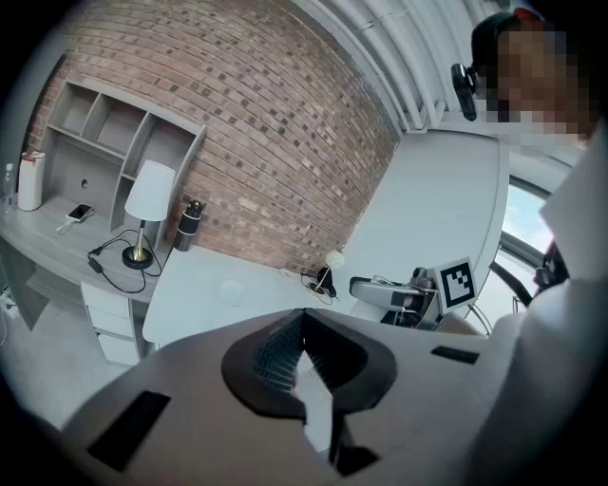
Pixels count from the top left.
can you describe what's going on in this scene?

it's a wide fisheye view of a room with a brick wall, a grey desk with shelves and a white table next to it. a lamp, a phone and a dark bottle are sitting around the desk area, and a gripper with black fingers fills the bottom. a person with a blurred face leans in at the top right, near a window.

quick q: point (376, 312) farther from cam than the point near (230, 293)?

No.

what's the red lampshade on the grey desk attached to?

the lampshade is actually white, and it's on a gold-coloured stem with a dark round base.

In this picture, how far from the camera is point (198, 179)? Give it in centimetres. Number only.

60.9

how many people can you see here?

there's just one person, at the top right.

